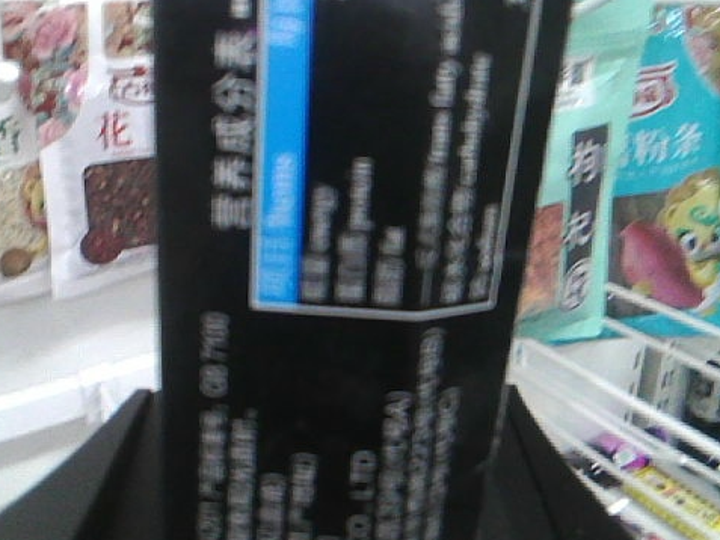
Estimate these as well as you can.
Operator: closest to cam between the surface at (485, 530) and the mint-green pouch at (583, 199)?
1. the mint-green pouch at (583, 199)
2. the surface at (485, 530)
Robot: 2. the surface at (485, 530)
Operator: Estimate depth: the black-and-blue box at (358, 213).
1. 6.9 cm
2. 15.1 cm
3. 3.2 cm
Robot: 1. 6.9 cm
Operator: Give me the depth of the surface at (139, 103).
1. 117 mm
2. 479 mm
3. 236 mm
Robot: 2. 479 mm
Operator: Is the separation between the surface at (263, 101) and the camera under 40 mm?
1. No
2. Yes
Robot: 1. No
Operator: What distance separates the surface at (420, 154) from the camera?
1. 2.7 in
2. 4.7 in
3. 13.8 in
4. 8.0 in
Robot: 1. 2.7 in
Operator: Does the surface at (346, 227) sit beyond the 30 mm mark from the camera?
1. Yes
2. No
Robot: 1. Yes
